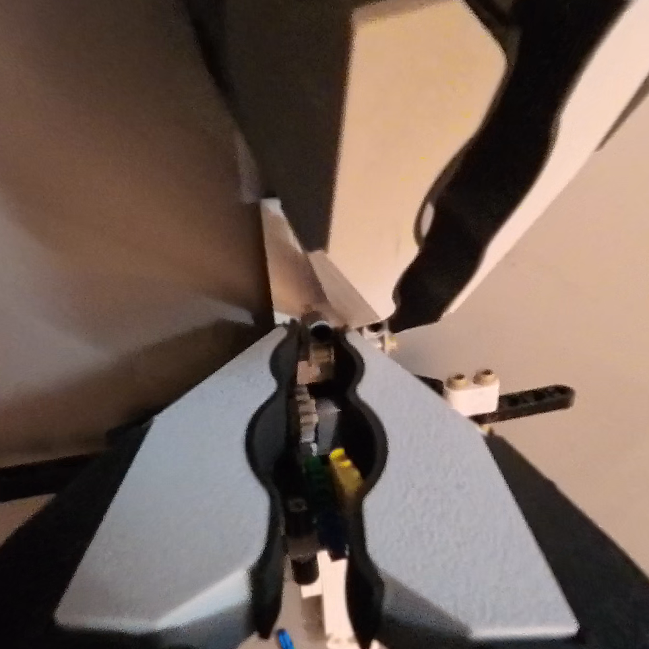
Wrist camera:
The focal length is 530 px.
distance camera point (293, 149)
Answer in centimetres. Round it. Approximately 7 centimetres.
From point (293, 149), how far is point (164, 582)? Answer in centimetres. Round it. Close to 6 centimetres.
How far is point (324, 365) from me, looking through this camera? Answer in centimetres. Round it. 14 centimetres, roughly.
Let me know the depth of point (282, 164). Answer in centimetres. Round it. Close to 7 centimetres.
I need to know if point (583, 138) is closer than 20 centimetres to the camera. Yes
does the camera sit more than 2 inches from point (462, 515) Yes
